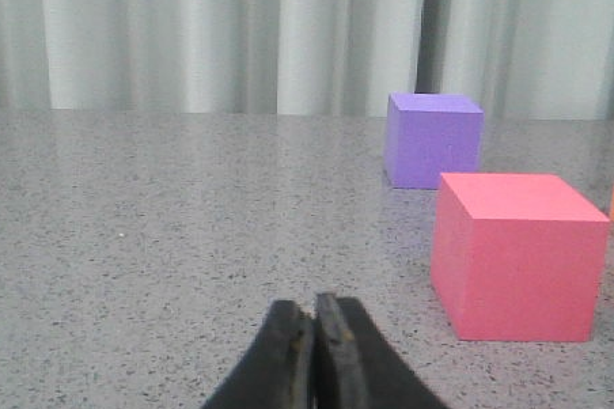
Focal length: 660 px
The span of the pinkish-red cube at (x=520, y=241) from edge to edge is 83 millimeters.
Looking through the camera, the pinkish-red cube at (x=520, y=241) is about 287 millimeters away.
